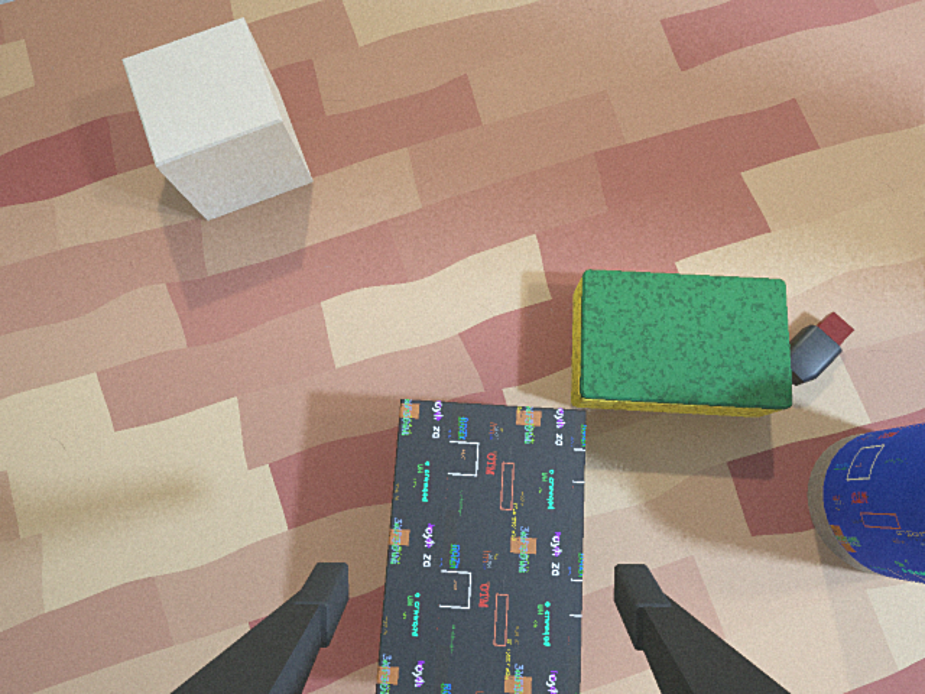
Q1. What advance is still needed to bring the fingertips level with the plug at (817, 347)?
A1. roughly 17.4cm

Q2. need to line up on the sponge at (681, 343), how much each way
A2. 9.5cm right, 4.6cm up

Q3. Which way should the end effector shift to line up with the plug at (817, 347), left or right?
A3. right

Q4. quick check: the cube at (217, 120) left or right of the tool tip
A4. left

